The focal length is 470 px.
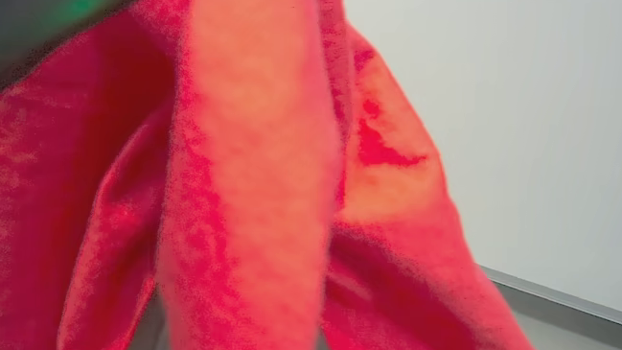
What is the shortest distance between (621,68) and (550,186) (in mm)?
155

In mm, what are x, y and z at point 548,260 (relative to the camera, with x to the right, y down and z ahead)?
(300, 109, 681)

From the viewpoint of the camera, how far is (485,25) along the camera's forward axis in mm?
575

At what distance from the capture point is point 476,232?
70.5cm

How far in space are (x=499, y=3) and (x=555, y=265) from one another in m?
0.344

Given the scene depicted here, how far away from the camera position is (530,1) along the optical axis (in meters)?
0.544

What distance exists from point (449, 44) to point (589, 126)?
0.174m

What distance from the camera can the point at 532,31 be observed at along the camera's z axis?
1.829 ft

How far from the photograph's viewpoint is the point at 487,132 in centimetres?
63.5

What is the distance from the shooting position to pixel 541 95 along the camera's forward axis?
58.8 cm

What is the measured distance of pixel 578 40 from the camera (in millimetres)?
546

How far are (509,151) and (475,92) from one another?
0.279 feet

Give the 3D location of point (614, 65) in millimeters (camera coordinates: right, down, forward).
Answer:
(306, -113, 543)

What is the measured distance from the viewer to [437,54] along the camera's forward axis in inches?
24.05

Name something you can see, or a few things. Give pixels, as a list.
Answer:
- clothing (250,105)
